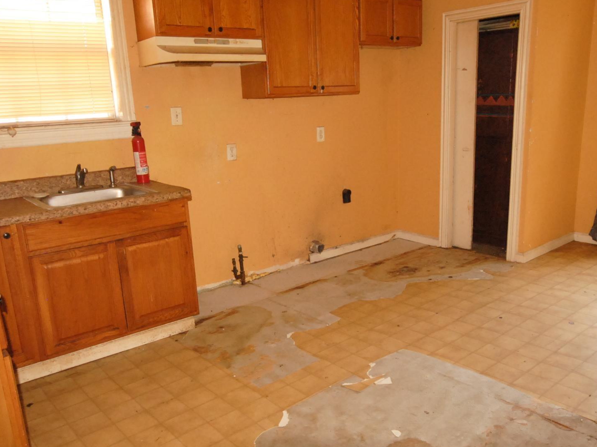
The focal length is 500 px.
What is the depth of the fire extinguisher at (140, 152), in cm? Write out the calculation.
Opposite edges: (135, 121), (144, 183)
Actual size ≈ 43.0 cm
Apparent size = √((144 − 135)² + (183 − 121)²) = 63 px
Depth = focal length × actual size / apparent size = 500 × 43.0 / 63 = 341.3 cm
